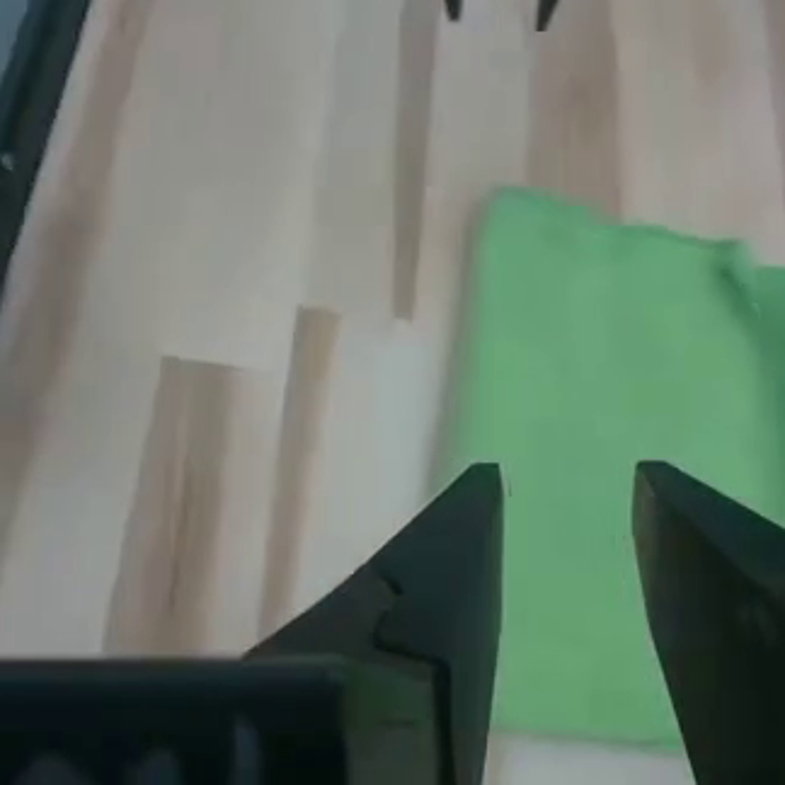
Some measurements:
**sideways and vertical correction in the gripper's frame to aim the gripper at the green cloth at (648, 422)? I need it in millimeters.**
Move 49 millimeters to the right and 76 millimeters down.

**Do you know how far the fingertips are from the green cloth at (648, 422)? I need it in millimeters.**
203 millimeters, roughly.

